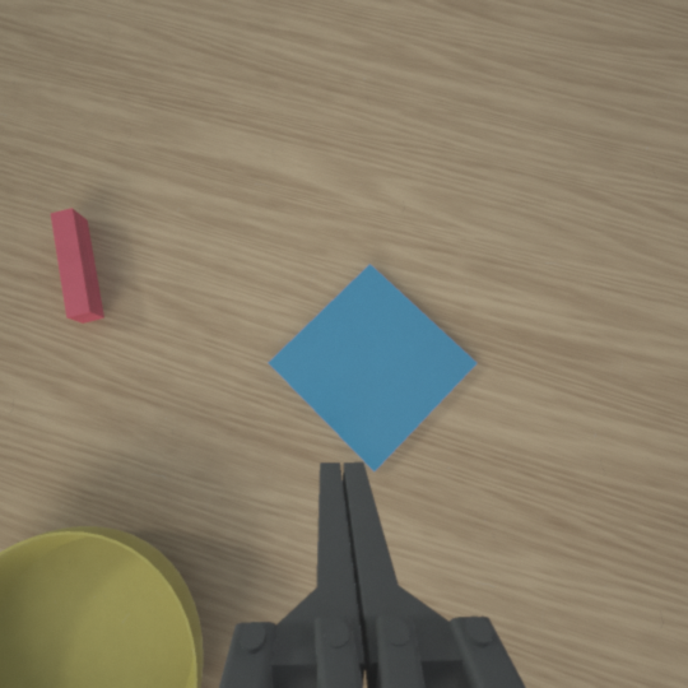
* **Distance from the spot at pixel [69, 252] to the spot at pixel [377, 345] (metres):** 0.183
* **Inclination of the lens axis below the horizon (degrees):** 80
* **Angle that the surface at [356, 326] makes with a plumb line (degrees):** 90
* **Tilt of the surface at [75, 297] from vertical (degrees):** 90
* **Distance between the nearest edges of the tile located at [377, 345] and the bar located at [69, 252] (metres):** 0.102
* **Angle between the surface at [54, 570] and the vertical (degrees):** 90
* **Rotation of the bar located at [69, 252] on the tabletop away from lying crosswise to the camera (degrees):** 74
